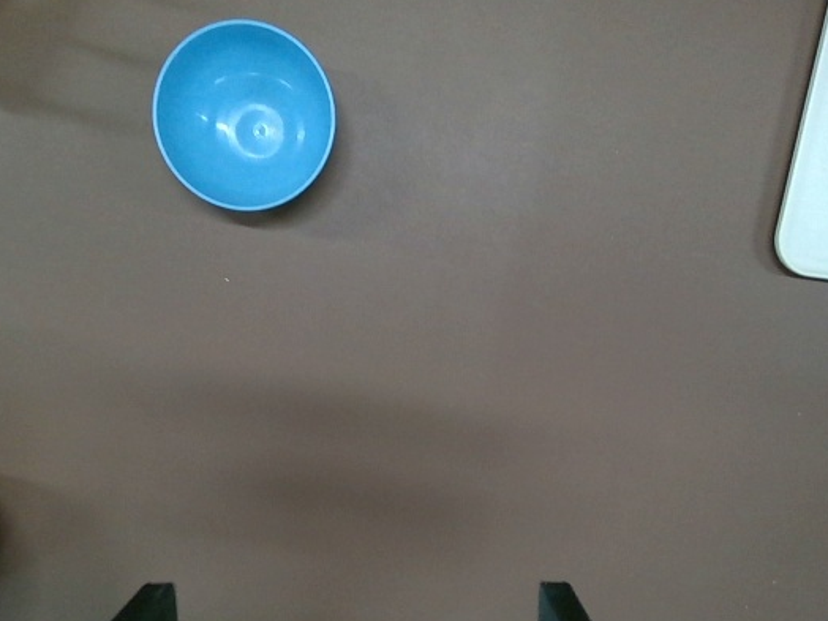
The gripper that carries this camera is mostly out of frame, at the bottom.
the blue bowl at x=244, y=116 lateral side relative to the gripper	Left
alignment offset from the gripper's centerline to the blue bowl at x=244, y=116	Left: 11 centimetres; up: 23 centimetres
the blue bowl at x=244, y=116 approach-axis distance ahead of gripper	34 centimetres
